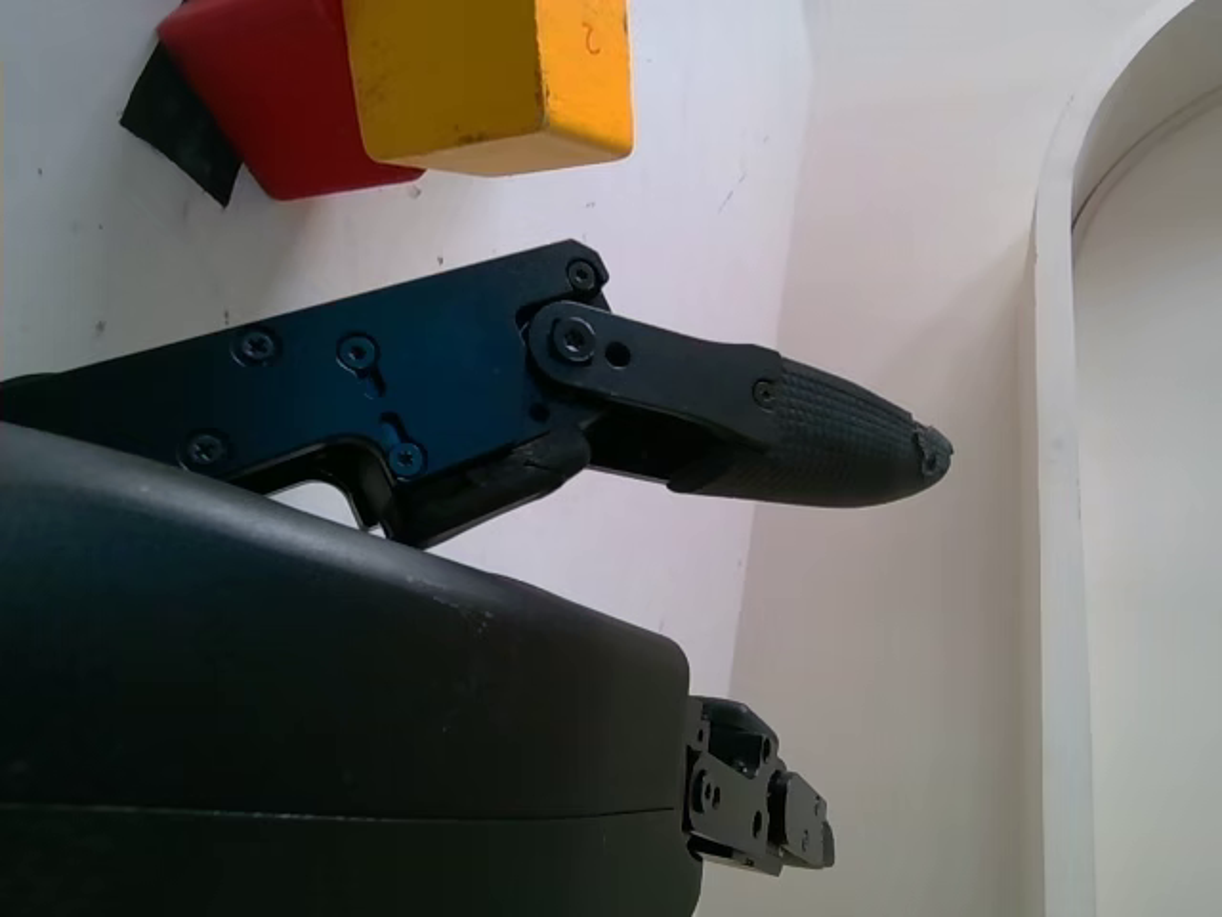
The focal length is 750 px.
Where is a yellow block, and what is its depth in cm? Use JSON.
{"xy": [478, 86], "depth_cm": 15.0}
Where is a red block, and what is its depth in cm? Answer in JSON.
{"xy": [264, 62], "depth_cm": 16.5}
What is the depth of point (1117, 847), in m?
0.462
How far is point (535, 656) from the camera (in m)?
0.075
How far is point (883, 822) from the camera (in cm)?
49.2
